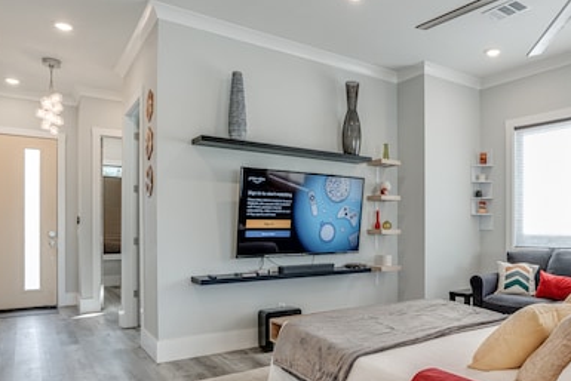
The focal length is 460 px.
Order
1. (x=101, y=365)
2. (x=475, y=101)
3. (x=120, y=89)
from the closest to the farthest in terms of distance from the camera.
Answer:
(x=101, y=365) < (x=475, y=101) < (x=120, y=89)

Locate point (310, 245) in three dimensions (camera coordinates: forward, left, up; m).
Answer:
(4.67, -0.27, -0.57)

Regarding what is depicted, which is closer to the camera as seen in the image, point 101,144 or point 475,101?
point 475,101

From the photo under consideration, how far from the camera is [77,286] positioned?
6917 millimetres

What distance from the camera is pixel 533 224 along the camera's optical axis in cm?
489

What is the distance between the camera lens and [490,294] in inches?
168

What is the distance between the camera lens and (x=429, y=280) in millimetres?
4905

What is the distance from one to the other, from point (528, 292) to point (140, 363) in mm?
3554

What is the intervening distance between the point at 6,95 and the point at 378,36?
16.8ft

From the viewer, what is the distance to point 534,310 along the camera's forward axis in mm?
1783

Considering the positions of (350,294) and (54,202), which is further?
(54,202)

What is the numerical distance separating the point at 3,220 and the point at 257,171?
13.8 feet

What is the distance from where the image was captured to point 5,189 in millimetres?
6776

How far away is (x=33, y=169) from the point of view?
6940 millimetres

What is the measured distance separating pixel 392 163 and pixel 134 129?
9.63ft

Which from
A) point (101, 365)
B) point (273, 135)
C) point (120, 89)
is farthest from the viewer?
point (120, 89)

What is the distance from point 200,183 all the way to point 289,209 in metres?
0.85

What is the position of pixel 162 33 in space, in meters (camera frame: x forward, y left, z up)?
(4.21, 1.00, 1.31)

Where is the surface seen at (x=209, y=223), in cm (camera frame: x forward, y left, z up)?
(431, 66, -31)

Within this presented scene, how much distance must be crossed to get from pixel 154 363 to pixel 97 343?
1071 mm

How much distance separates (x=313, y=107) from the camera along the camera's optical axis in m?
4.92

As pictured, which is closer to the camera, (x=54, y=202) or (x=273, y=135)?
(x=273, y=135)

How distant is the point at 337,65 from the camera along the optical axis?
510cm
